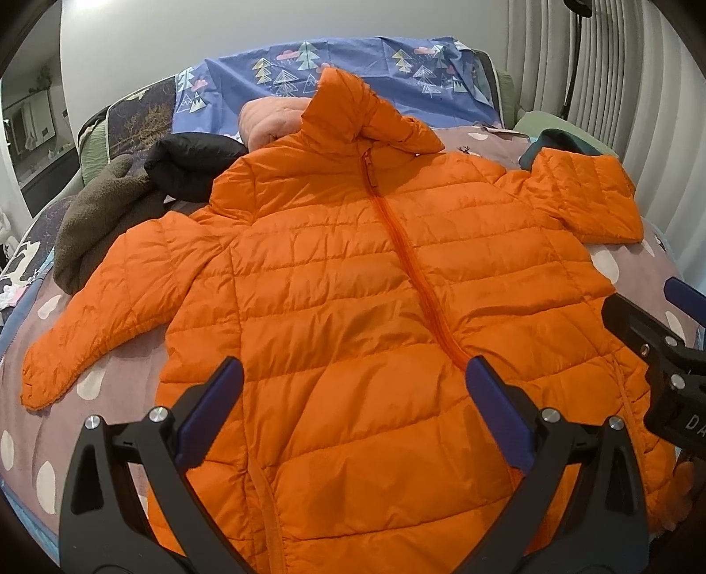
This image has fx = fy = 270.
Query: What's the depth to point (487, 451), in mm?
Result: 102 mm
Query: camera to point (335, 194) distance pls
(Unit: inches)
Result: 13.1 in
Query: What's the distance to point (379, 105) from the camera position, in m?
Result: 0.306 m
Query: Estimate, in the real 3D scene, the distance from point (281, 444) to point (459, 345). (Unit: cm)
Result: 12.9 cm
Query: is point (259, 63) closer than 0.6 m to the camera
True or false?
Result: False
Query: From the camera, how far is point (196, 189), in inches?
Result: 13.1 in
